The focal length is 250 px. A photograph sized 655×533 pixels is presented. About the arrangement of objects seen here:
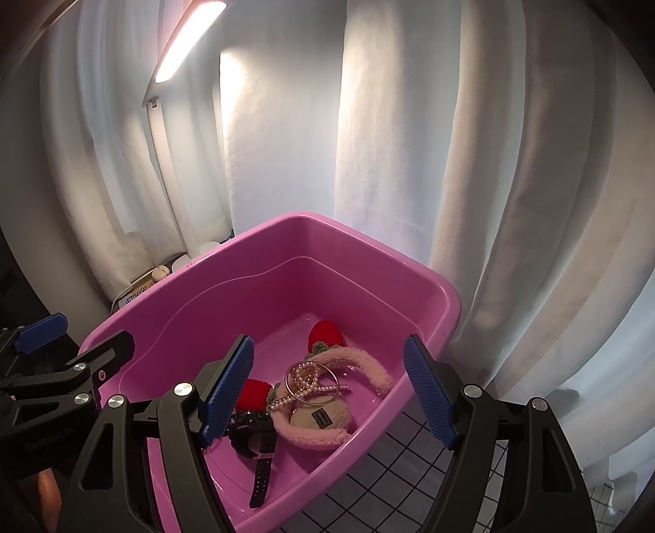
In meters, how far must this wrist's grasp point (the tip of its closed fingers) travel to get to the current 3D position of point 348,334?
0.256

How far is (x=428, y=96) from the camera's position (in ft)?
0.490

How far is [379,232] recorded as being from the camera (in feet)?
0.924

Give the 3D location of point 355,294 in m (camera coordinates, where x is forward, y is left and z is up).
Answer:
(0.325, -0.035, -0.019)

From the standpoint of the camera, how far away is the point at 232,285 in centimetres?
30.3

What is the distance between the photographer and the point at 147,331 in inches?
9.09

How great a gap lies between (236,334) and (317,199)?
235 mm

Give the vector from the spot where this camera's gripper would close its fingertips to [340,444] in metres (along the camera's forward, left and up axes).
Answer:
(0.063, -0.009, -0.112)

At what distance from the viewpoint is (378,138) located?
0.201 metres

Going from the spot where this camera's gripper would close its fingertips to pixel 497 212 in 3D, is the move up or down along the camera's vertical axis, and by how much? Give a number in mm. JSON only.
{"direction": "up", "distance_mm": 93}

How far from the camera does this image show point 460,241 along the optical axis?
0.658 feet

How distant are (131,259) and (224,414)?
62.7cm

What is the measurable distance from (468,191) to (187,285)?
0.969 ft

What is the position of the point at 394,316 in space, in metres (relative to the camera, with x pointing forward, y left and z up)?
(0.291, -0.078, -0.044)

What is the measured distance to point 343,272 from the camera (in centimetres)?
32.4

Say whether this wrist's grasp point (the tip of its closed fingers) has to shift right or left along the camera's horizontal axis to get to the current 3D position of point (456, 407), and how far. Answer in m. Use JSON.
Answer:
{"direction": "right", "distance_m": 0.039}

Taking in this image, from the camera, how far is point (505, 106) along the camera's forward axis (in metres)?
0.114

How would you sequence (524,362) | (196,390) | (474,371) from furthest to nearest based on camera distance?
(474,371) > (524,362) > (196,390)

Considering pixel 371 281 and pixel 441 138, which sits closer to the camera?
pixel 441 138

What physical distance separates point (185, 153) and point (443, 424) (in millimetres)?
574

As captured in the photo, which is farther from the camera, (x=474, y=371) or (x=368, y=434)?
(x=474, y=371)

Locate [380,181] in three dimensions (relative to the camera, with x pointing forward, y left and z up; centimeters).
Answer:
(23.2, -5.1, 9.6)

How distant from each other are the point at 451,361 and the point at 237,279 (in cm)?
30.5

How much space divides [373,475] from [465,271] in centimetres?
26.7

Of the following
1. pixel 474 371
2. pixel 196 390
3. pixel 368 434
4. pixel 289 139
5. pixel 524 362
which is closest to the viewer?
pixel 196 390

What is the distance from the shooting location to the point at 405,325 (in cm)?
28.2

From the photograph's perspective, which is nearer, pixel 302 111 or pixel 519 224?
pixel 519 224
